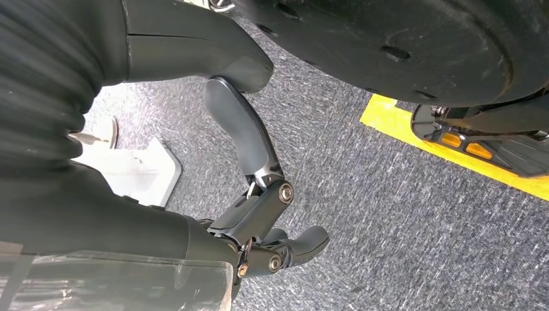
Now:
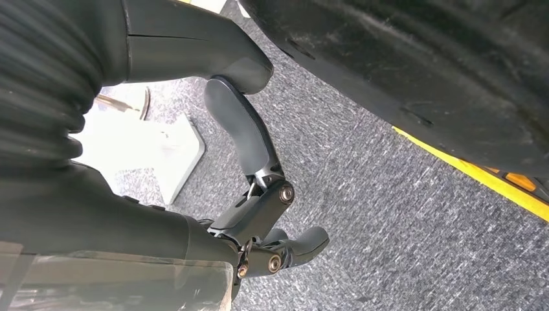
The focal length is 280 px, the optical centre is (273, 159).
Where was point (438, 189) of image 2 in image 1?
[410, 171]
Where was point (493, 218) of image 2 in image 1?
[461, 189]
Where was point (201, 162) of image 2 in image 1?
[179, 184]
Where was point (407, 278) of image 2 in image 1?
[395, 260]
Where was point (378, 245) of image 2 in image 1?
[363, 234]
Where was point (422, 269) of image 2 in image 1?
[407, 249]
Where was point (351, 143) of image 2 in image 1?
[324, 141]
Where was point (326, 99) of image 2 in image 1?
[295, 103]
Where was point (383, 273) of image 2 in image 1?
[372, 260]
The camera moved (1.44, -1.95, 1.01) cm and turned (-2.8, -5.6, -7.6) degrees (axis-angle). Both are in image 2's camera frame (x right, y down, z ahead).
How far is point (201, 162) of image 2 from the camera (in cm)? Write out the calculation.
Match in image 1: (179, 184)
Lens distortion: small
With the camera's turn undone = (179, 184) rotated by (2.8, 5.6, 7.6) degrees = (207, 159)
Shift in x = 207 − 201 = 6 px, too small to triangulate
Estimated depth ≈ 121.7 cm
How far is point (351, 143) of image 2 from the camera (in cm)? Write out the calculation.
Match in image 1: (324, 141)
Lens distortion: small
With the camera's turn undone = (324, 141) rotated by (2.8, 5.6, 7.6) degrees = (356, 136)
Shift in y = 136 − 143 = -7 px, too small to triangulate
Estimated depth ≈ 73.4 cm
